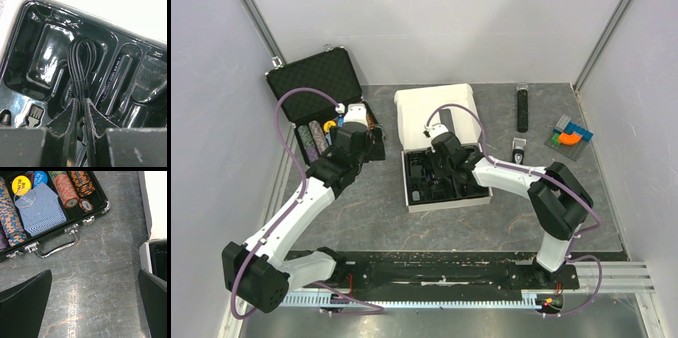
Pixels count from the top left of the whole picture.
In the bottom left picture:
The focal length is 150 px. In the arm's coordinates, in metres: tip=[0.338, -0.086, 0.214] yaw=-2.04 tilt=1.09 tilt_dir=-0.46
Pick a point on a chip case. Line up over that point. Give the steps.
Chip case: pixel (61, 230)
Where the gripper would land: (98, 281)
Gap right in the picture ≈ -0.078 m
Gap up in the picture ≈ 0.108 m
Picture right, in the arm's axes = (cos(yaw), sin(yaw)) = (cos(-2.04), sin(-2.04)) = (-0.452, -0.892)
Picture up, in the arm's axes = (-sin(yaw), cos(yaw)) = (0.892, -0.452)
Move = gap right · picture right + gap up · picture up = -0.078 · (-0.452, -0.892) + 0.108 · (0.892, -0.452) = (0.132, 0.021) m
New position = tip + move = (0.338, -0.086) + (0.132, 0.021) = (0.470, -0.065) m
Length of the move = √(0.132² + 0.021²) = 0.134 m
Lined up already (within 0.02 m)? 0.134 ≥ 0.02, so no
